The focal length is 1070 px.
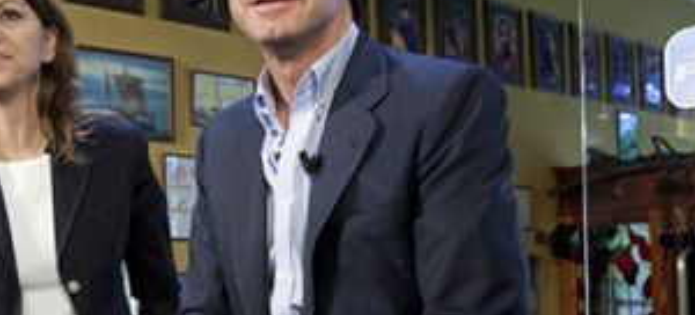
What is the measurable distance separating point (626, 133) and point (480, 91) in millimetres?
1163

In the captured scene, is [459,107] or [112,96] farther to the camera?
[112,96]

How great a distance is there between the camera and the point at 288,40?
1.46 metres

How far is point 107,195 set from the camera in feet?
6.38

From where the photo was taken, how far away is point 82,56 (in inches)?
205

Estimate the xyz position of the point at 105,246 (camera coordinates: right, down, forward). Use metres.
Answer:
(-0.44, 0.16, 1.91)

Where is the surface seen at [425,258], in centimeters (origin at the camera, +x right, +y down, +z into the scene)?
(10, 13, 136)

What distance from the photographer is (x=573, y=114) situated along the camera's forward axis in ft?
28.9

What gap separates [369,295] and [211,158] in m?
0.37

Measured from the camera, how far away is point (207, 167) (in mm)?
1619

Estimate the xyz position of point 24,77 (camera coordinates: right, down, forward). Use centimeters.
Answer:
(-59, -15, 194)

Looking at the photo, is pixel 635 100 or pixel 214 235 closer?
pixel 214 235

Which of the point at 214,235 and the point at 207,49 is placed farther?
the point at 207,49

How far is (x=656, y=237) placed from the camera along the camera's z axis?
2438mm

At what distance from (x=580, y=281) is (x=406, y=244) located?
7.29 metres

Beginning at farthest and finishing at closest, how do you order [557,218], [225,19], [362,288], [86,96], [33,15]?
1. [557,218]
2. [225,19]
3. [86,96]
4. [33,15]
5. [362,288]

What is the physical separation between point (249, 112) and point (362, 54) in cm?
21

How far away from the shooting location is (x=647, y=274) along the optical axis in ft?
7.97

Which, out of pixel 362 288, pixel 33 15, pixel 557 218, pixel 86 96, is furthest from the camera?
pixel 557 218

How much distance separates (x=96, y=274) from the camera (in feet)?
6.17

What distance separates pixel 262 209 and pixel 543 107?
286 inches

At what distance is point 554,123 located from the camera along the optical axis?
862cm

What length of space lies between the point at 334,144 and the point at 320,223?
11 centimetres
